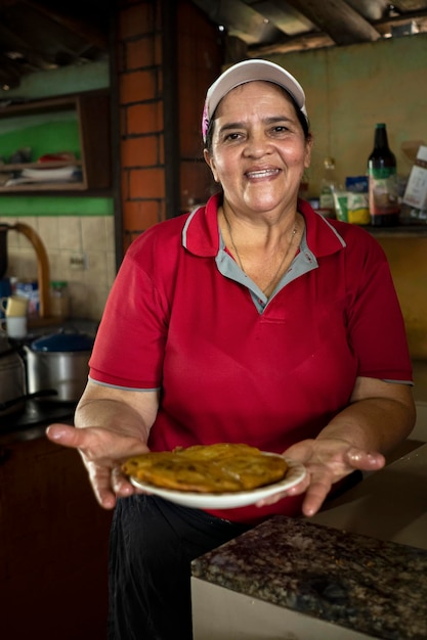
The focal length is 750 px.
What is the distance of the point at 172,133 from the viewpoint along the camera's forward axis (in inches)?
136

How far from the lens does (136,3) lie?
138 inches

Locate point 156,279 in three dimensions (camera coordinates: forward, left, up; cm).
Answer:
(159, 12, 9)

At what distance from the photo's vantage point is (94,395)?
1562 millimetres

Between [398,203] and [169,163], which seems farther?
[169,163]

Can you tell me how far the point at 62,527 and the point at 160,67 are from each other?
2.14 m

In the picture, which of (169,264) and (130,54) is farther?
(130,54)

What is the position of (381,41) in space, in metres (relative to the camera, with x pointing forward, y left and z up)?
(2.89, -0.65, 1.08)

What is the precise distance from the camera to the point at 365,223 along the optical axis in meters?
2.72

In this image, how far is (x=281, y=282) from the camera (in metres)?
1.60

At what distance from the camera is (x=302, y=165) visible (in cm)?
162

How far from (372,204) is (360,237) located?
1.04 m

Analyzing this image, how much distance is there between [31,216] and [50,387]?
2.23 metres

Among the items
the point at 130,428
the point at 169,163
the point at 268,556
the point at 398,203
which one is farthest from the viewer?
the point at 169,163

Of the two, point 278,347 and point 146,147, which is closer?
point 278,347

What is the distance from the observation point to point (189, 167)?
3562mm

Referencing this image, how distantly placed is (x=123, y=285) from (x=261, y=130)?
44cm

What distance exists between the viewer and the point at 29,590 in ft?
7.71

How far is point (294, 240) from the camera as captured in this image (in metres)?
1.71

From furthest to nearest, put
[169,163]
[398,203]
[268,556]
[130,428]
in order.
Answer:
[169,163], [398,203], [130,428], [268,556]

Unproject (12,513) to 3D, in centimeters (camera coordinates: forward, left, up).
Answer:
(231, 62, -60)

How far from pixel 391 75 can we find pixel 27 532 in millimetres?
2125

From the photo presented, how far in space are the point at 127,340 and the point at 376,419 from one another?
53cm
